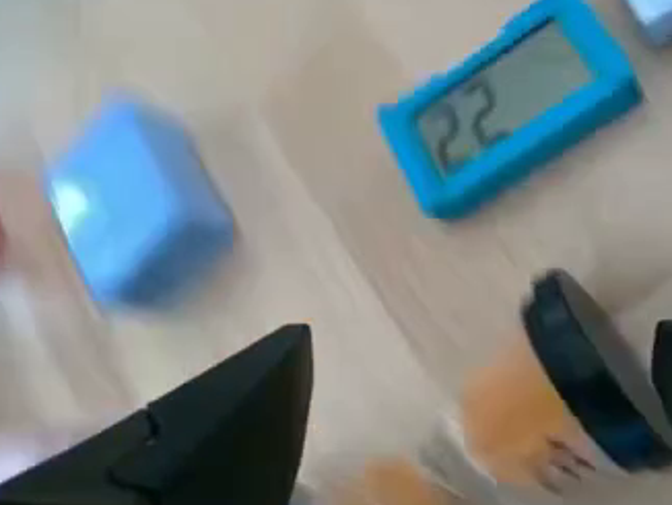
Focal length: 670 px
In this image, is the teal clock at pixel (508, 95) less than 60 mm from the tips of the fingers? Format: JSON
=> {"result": false}
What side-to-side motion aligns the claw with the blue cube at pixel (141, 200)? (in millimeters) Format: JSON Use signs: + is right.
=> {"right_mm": -99}
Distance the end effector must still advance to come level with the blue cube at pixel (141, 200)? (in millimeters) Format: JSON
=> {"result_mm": 100}
